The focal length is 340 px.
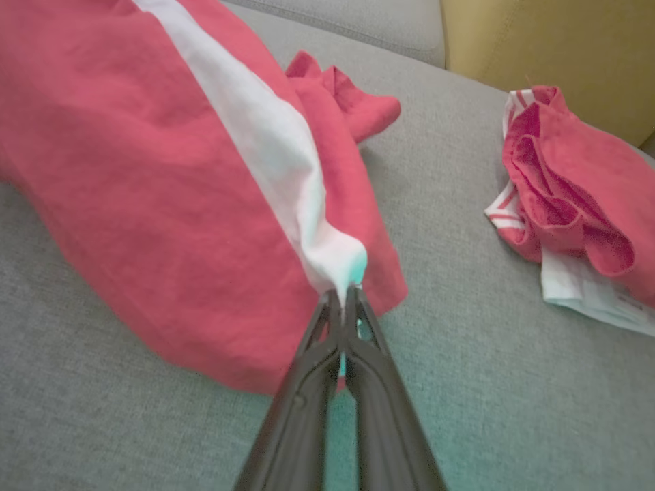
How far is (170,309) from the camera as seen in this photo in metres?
0.108

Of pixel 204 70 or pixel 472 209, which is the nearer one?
pixel 204 70

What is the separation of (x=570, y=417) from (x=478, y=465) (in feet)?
0.174

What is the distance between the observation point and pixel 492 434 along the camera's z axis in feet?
0.422

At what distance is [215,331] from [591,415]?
167 mm

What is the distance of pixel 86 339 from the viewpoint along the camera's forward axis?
0.406 feet

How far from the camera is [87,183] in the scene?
0.109 m

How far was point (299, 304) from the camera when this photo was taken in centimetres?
10.9

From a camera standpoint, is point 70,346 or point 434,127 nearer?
point 70,346

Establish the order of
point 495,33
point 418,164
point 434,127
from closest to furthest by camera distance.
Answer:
point 418,164
point 434,127
point 495,33

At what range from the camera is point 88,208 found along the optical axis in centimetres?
10.9

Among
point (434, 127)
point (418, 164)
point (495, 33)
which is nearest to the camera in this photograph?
point (418, 164)

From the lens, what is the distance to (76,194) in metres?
0.109

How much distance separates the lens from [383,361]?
73 mm

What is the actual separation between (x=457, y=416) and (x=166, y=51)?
0.586 ft

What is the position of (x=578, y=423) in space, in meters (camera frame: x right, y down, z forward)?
(0.112, 0.079, 0.137)

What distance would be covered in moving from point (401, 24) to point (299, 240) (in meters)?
0.572

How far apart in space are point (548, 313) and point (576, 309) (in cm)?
1.5

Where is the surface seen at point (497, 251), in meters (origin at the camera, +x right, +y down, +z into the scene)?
(0.095, 0.003, 0.185)

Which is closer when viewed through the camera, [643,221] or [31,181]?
[31,181]

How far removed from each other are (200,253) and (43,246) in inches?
3.23

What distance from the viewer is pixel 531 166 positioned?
0.211 metres

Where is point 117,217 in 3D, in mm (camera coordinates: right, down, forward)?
(-66, -9, 108)
